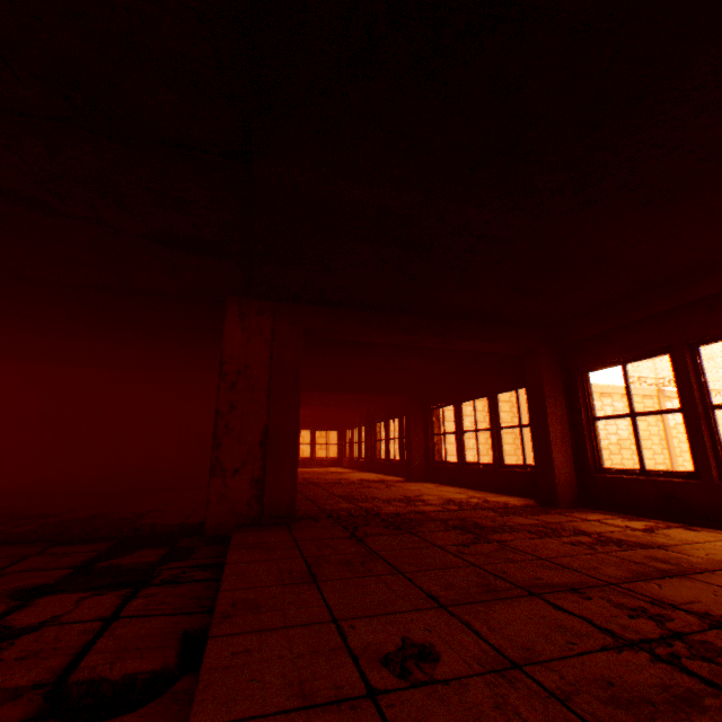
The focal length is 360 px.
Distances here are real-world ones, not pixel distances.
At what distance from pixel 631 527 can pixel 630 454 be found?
59.4 meters

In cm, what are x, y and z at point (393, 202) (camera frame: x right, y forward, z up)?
(25, 282, 124)

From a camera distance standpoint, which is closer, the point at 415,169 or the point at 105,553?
the point at 415,169

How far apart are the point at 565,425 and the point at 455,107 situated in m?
4.93

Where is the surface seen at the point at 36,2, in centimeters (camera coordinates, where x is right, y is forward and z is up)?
(-140, 156, 155)

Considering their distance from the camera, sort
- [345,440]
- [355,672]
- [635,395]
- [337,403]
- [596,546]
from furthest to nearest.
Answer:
[635,395] > [345,440] > [337,403] > [596,546] > [355,672]

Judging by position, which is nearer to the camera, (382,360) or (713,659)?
(713,659)

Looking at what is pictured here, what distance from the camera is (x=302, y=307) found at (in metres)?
4.75

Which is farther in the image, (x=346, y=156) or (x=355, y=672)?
(x=346, y=156)

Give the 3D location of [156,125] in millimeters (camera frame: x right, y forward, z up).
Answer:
(-1221, 2152, 1402)

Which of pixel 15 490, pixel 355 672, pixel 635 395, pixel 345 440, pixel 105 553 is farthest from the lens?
pixel 635 395

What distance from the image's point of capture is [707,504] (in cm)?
383

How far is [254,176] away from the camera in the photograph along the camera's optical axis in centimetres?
255

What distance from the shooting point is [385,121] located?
6.98 feet

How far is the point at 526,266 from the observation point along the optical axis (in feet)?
12.5

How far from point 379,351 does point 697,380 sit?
14.9ft

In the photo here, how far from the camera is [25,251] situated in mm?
3453

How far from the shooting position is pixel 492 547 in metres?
2.94

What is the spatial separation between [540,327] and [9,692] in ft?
20.5

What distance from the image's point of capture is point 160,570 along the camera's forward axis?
272 cm

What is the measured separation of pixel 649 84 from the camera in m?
1.92

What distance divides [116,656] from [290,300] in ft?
12.1

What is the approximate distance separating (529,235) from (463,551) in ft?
9.05
